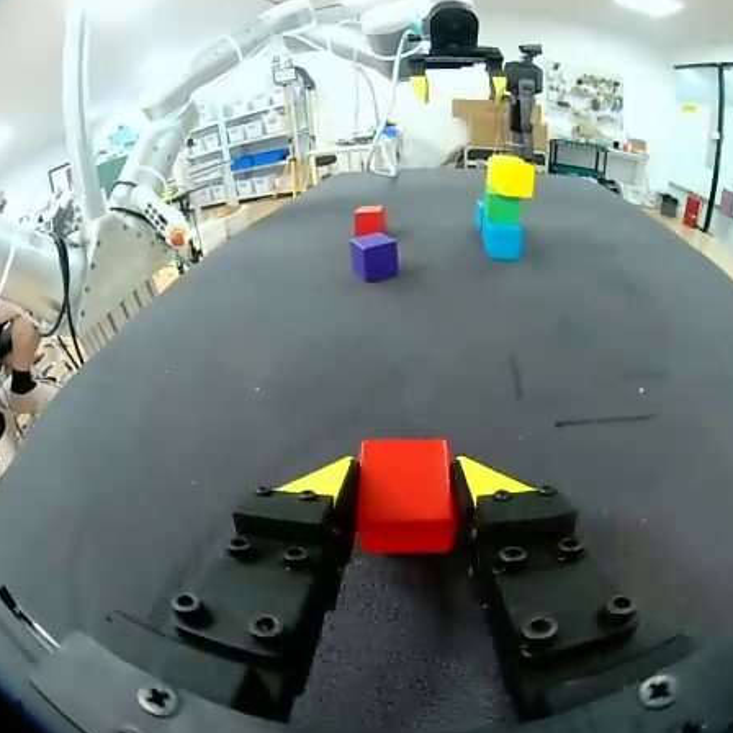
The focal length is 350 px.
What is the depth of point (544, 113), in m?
3.603
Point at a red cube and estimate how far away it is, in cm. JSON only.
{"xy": [404, 504], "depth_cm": 8.8}
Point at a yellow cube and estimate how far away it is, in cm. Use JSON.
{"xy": [511, 175], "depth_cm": 28.0}
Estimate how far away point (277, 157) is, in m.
3.938
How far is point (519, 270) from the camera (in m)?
0.297
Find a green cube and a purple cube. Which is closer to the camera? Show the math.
Green cube: at (499, 208), depth ≈ 30.6 cm
Purple cube: at (372, 249), depth ≈ 26.9 cm
Comparison: 26.9 < 30.6
Answer: purple cube
